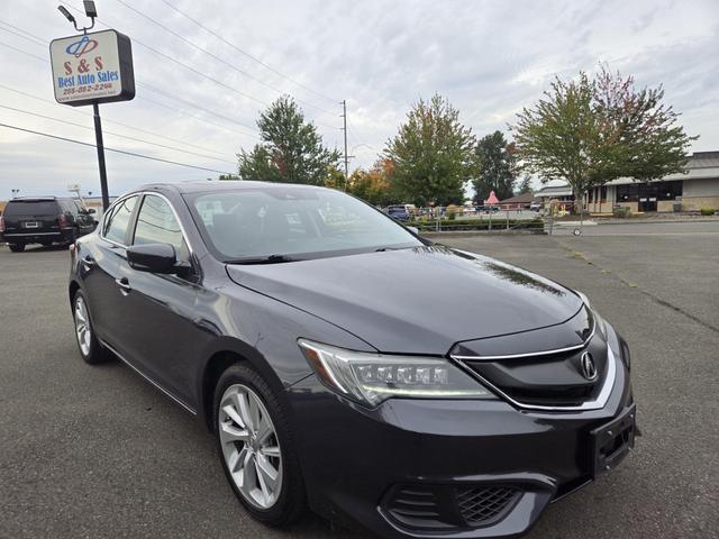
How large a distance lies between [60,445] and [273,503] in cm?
169

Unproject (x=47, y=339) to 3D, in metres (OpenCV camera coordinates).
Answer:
(-3.31, 0.75, 5.37)

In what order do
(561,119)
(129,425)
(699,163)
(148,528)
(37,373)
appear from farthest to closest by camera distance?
(699,163) → (561,119) → (37,373) → (129,425) → (148,528)

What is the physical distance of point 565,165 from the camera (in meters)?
36.9

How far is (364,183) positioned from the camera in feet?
142

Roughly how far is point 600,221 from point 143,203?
34877 mm

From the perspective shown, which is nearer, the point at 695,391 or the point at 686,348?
the point at 695,391

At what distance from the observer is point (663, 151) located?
37.7 meters

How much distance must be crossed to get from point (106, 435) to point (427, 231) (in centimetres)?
1938

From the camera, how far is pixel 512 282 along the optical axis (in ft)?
8.34

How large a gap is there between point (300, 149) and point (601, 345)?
39013 millimetres

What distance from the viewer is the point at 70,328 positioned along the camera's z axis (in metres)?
5.84

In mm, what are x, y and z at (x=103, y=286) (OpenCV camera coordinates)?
(-1943, 132, 3848)

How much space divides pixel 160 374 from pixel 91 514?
2.73 feet

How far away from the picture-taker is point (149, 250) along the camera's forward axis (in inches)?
105

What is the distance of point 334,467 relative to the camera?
181 cm

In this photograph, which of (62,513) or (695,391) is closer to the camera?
(62,513)

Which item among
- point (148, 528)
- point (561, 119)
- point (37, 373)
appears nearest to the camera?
point (148, 528)

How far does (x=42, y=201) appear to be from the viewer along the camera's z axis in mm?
15820

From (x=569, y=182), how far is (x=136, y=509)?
40087 millimetres

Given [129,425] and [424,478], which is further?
[129,425]

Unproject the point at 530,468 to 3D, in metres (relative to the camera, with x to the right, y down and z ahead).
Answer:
(0.59, 0.68, 1.74)

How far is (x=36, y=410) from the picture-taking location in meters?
3.52
